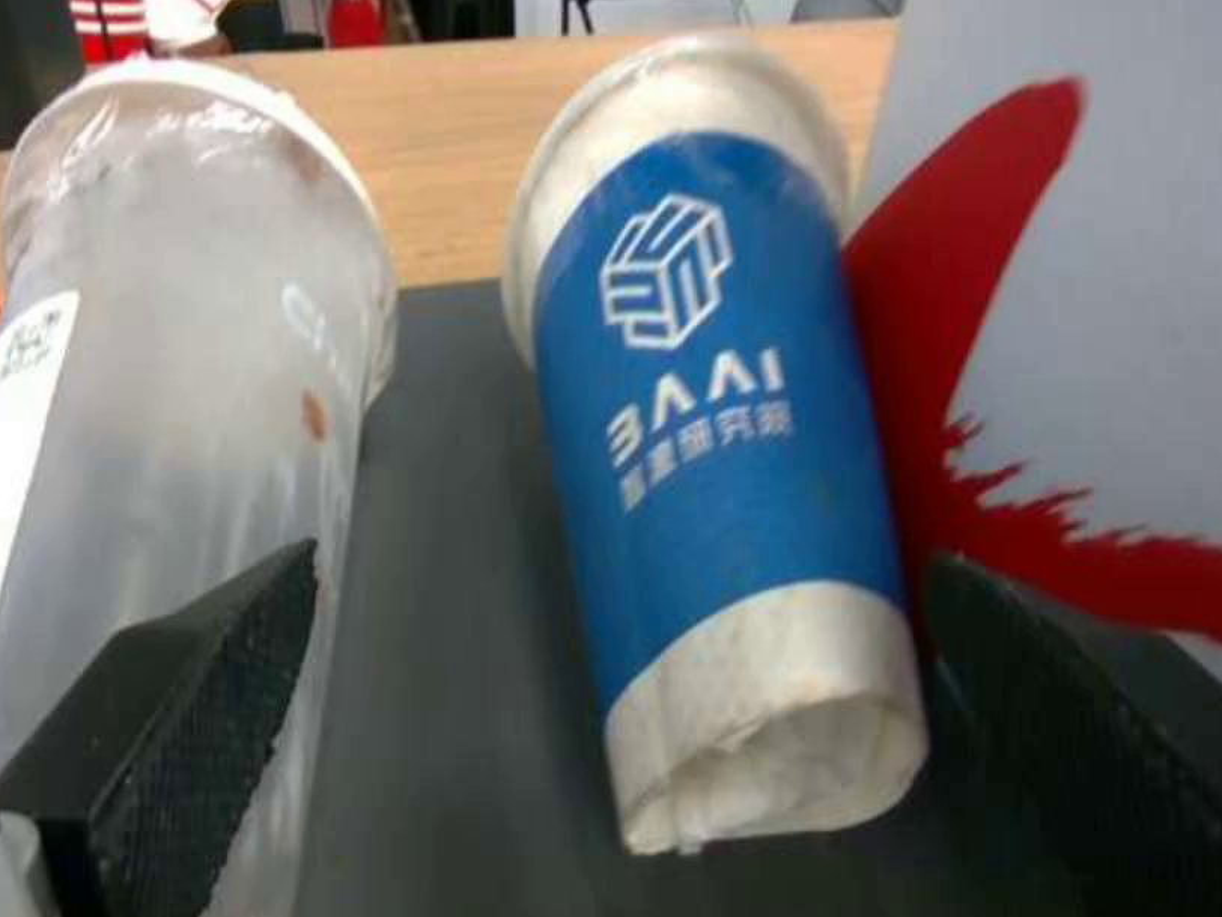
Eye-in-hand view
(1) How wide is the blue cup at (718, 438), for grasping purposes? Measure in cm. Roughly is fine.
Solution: 6 cm
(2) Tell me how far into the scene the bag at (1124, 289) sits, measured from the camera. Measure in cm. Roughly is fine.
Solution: 11 cm
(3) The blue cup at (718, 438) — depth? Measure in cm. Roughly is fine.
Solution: 13 cm
